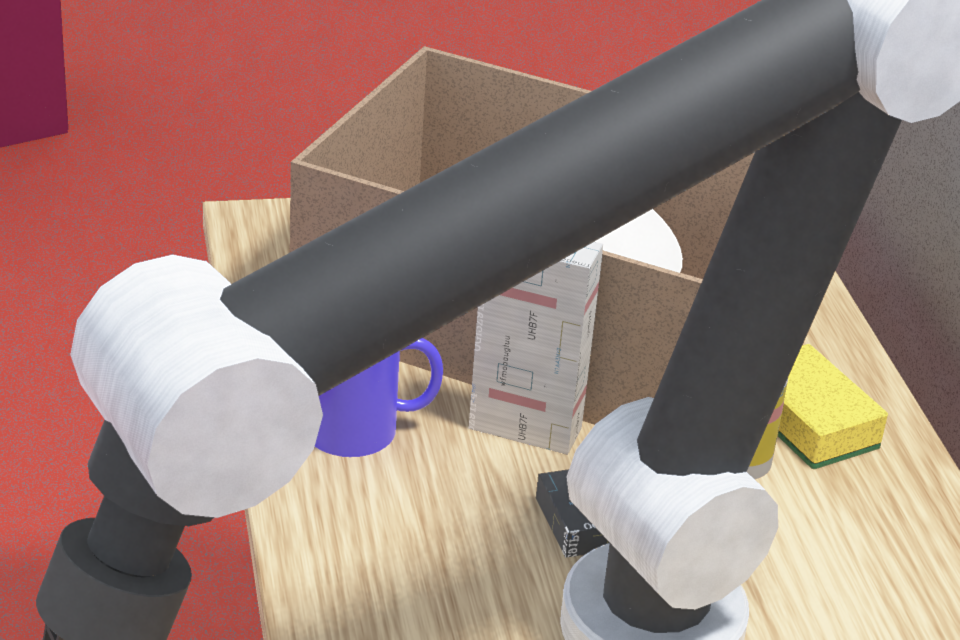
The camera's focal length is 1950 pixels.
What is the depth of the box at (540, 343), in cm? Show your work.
Actual size ≈ 9.3 cm
Endpoints: (476, 336), (590, 349)
Size in pixels = sqrt((590 - 476)^2 + (349 - 336)^2) = 115 px
Depth = focal length * actual size / size in pixels = 1950 * 9.3 / 115 = 157.7 cm
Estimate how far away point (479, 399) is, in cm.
163.2
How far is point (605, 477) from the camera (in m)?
1.372
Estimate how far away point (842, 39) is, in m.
1.186
